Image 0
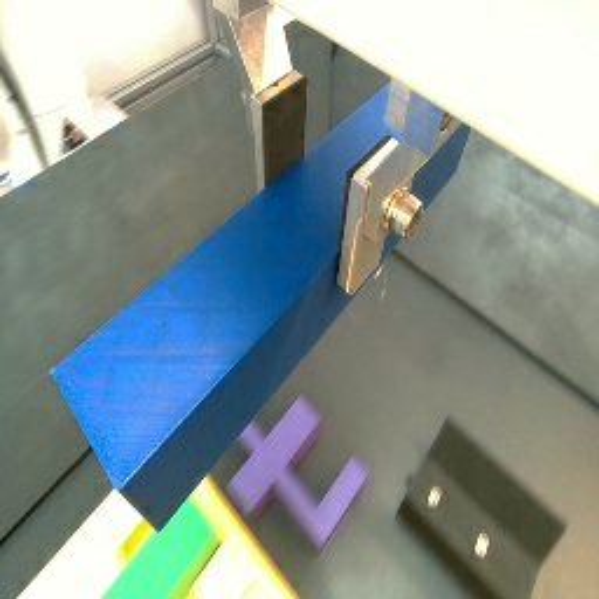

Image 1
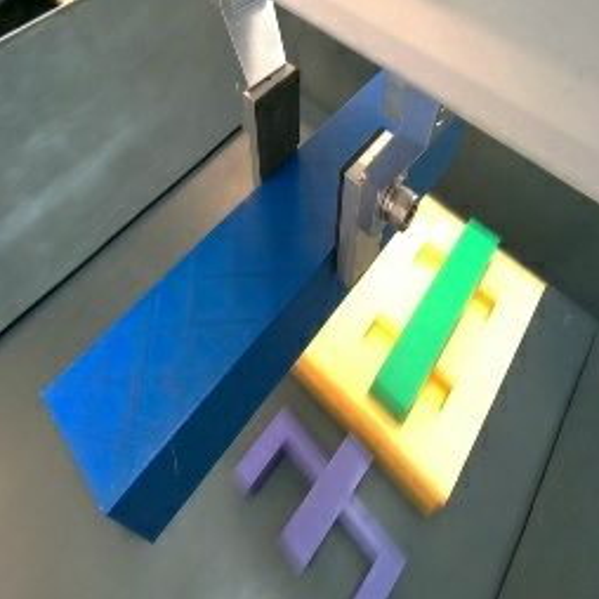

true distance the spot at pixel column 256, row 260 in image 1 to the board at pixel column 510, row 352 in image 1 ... 34.9cm
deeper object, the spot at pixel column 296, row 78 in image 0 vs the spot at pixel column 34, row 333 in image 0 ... the spot at pixel column 34, row 333 in image 0
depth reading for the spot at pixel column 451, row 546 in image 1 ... 36.1cm
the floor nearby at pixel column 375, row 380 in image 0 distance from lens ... 44.0cm
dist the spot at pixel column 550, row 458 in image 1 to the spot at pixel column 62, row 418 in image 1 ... 45.0cm
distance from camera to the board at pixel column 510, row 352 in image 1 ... 38.7cm
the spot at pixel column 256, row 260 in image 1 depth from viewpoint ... 13.8cm
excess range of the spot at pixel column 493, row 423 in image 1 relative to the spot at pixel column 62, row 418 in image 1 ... 30.3cm
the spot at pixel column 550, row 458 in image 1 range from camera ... 39.0cm
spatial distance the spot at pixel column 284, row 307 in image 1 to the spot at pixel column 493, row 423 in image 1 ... 37.5cm
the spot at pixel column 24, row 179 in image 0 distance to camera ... 43.1cm
